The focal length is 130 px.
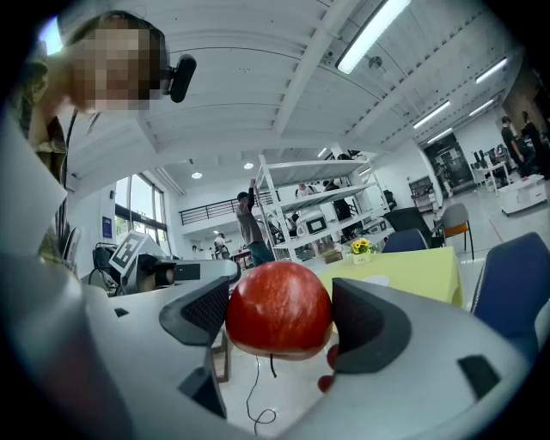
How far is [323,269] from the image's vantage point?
48.98 inches

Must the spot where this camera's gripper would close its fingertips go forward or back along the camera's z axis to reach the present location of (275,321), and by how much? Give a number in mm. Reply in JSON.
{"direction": "back", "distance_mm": 48}

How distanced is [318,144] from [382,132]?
238.4 centimetres

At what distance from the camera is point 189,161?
4.38 meters

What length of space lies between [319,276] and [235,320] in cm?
97.6

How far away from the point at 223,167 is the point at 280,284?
22.091ft

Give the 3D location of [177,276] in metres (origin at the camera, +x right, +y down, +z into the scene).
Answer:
(-0.114, 0.068, 0.116)

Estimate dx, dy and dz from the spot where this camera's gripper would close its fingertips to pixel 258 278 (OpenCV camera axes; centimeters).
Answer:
(-0.6, -1.3, -3.0)

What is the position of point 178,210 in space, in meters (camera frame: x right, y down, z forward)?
(-5.624, -0.262, 6.167)

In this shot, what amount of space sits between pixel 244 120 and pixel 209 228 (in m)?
6.25

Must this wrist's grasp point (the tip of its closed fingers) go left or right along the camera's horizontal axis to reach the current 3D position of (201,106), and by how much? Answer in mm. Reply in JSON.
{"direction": "left", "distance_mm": 988}

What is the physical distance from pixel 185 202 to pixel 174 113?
662.7cm

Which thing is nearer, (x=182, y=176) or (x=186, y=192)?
(x=182, y=176)

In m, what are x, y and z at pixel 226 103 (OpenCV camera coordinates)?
(-0.691, -1.471, 1.314)

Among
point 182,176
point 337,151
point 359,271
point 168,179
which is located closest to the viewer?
point 359,271

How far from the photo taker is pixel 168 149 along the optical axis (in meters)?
1.50

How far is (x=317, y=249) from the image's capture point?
2.30m

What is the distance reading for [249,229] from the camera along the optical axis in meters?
1.89

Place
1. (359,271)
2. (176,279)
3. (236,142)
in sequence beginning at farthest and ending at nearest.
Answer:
1. (236,142)
2. (359,271)
3. (176,279)

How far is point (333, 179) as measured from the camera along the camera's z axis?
2.39 m

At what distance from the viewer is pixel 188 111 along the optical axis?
3.918ft

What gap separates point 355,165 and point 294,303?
2.50 m

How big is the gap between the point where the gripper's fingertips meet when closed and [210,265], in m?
0.08

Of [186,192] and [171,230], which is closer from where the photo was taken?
[171,230]

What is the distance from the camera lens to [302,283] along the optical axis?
0.243ft

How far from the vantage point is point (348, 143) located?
9.291 feet

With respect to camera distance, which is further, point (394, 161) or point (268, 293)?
point (394, 161)
